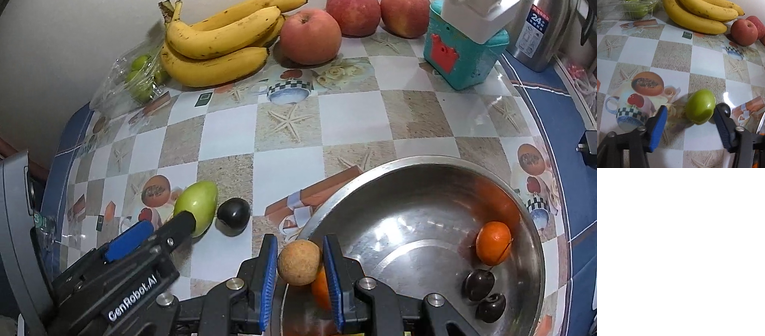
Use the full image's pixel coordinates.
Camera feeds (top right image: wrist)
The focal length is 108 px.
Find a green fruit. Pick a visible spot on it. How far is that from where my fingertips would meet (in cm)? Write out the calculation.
Where the fingertips would meet: pixel (689, 107), depth ≈ 13.1 cm
Green fruit: pixel (700, 106), depth ≈ 12.8 cm
Forward = object depth − fingertip depth = 12.8 − 13.1 = -0.3 cm
Right of the fingertips ≈ 1.3 cm
Down from the fingertips ≈ -0.1 cm
Total distance = √(forward² + right² + down²) = √((-0.3)² + 1.3² + (-0.1)²) = 1.3 cm
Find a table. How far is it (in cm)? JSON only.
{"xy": [705, 54], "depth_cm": 20.7}
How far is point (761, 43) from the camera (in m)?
0.304
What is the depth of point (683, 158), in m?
0.125
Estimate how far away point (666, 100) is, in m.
0.157
